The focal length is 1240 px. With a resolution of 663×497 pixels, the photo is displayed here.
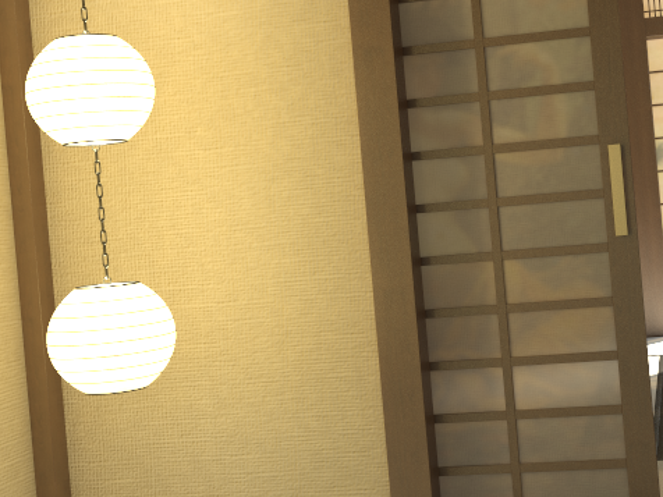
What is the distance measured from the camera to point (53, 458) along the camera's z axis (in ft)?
14.4

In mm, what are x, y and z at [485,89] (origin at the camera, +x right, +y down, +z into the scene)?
(518, -535, 4121)

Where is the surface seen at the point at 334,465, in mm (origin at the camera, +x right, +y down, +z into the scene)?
(15, 730, 4207)

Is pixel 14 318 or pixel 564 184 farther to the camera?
pixel 14 318

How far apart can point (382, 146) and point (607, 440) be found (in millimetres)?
1233

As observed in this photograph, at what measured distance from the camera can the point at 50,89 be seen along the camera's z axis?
3479 mm

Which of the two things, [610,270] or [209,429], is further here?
[209,429]

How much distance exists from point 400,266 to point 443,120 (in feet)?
1.74

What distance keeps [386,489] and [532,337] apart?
0.70 m

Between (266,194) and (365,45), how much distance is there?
0.61 meters

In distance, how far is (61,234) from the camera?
4.43m

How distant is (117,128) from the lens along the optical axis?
355 cm

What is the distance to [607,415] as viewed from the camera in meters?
4.08

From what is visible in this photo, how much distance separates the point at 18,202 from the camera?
4.36 m

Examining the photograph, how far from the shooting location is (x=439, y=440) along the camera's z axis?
4238 millimetres

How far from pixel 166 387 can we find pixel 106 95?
1262mm

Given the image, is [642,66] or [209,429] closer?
[209,429]

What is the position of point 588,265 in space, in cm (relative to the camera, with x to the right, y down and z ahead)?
(86, 6, 407)

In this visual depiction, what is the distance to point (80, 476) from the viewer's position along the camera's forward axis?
446 centimetres

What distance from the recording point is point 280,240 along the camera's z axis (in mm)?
4216

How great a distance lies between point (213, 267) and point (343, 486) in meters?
0.86

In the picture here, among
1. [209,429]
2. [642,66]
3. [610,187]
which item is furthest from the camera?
[642,66]

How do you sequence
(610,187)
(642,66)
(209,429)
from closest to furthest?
(610,187) → (209,429) → (642,66)
